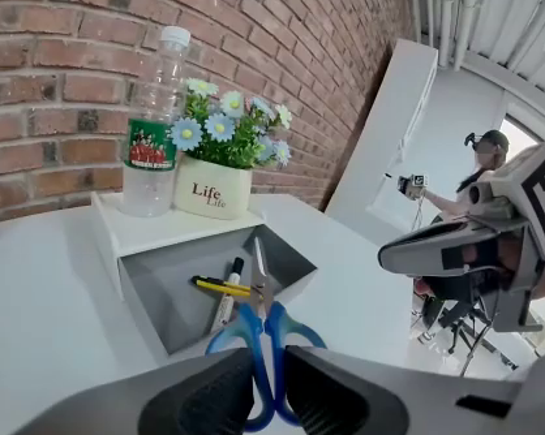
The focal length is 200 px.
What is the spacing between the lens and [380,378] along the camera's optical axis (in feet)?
0.18

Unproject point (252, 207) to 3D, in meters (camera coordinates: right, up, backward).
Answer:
(-0.036, 0.018, -0.356)

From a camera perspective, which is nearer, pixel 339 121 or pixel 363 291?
pixel 363 291

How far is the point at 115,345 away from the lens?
13.5cm

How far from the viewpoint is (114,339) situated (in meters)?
0.14

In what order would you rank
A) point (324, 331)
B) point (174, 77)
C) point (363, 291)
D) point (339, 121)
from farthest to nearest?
point (339, 121), point (363, 291), point (324, 331), point (174, 77)

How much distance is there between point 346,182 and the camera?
1.27 m

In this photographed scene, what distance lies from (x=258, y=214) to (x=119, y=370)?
295mm

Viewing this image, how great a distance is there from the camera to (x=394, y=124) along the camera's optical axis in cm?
105.9

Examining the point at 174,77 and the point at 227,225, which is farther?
the point at 227,225

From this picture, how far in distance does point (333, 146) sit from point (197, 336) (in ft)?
3.84

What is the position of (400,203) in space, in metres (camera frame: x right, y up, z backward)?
(1.421, 0.184, -1.991)

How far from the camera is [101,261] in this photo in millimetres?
217

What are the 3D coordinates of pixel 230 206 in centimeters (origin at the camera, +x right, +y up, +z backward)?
(-6.2, 1.7, -28.4)

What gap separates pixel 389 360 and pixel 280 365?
25.6 centimetres

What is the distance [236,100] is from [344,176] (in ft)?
3.86

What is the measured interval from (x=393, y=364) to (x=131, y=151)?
1.494 ft

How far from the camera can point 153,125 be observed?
0.19m

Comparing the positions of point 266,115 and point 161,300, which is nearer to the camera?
point 161,300

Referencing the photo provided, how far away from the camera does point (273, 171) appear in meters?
0.80

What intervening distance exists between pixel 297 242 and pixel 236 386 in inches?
16.47

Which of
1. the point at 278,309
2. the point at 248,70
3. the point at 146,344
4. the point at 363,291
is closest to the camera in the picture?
the point at 278,309

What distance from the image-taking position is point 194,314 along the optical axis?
19.9 cm
